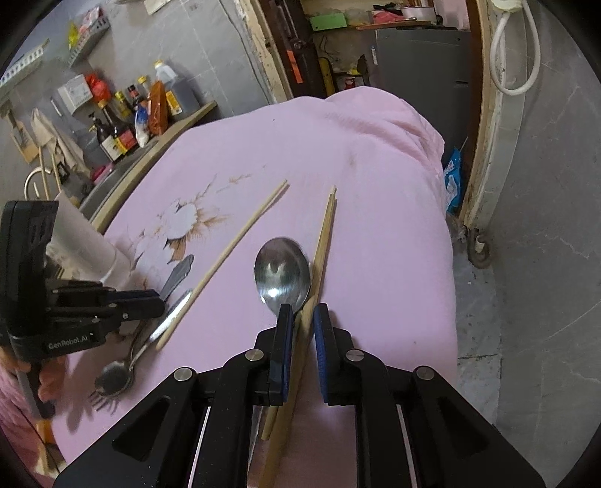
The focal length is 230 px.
The photo places the spot at pixel x=445, y=411 at a depth of 47 mm.
The range from the camera to the spot at pixel x=329, y=141 is 240 mm.
The spot at pixel x=357, y=203 appears at a camera distance of 175 mm.
The range from the camera to the spot at pixel x=135, y=295 is 167 mm.
The distance between the lens and the spot at pixel x=192, y=274 is 190 mm.
Seen from the camera, the spot at pixel x=131, y=282 lies at a depth of 203 mm.
